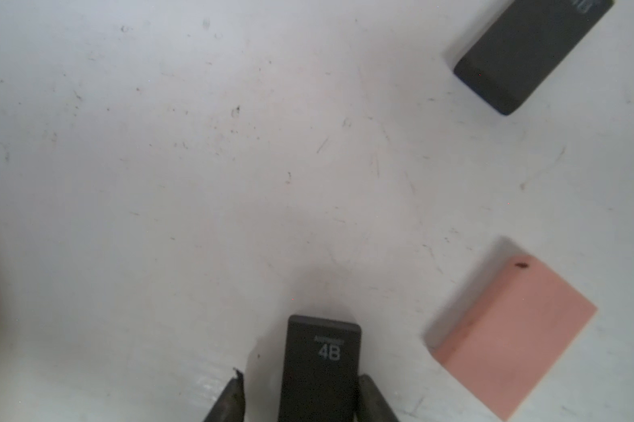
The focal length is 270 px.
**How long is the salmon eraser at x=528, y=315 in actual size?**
about 43mm

